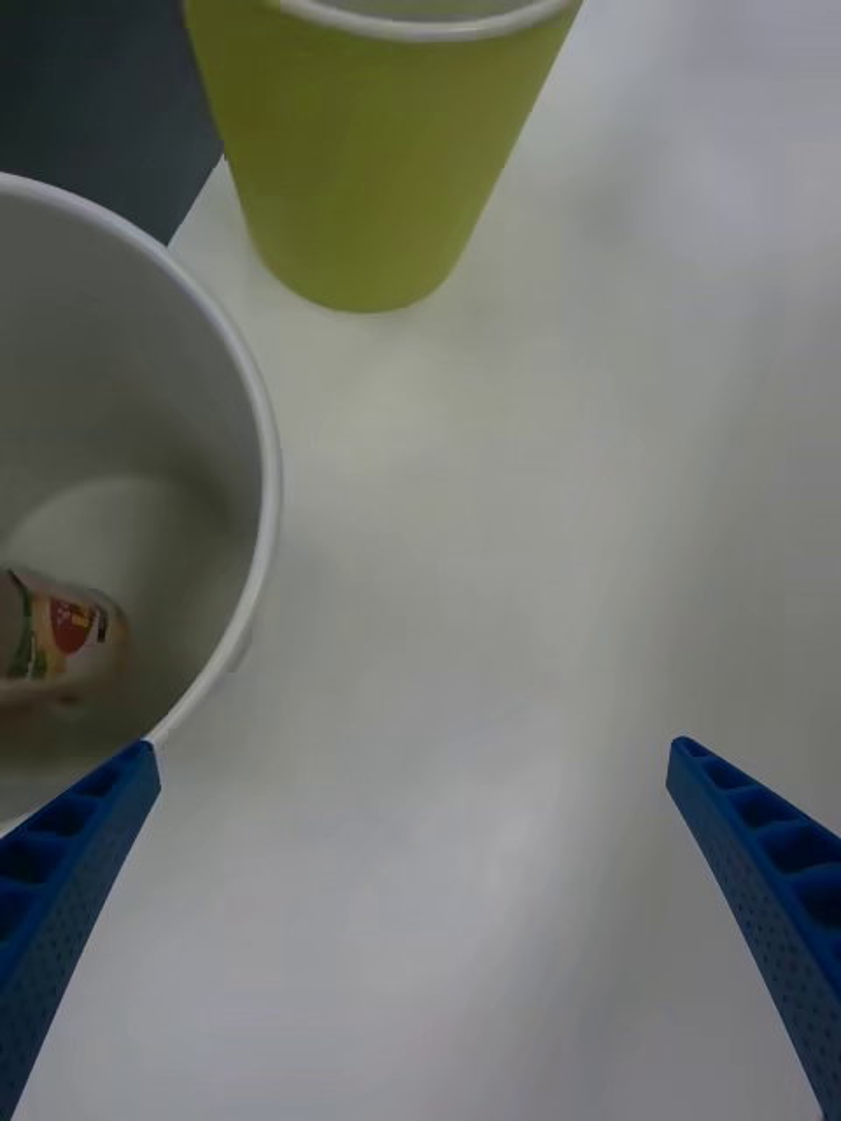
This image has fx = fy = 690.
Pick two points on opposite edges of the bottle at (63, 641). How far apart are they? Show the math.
Real size: about 5.7 cm
Edges: (63, 585), (63, 699)
Size in pixels = 699 - 585 = 114 px
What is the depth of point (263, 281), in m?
0.470
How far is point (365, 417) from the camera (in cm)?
46.0
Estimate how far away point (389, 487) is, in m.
0.452
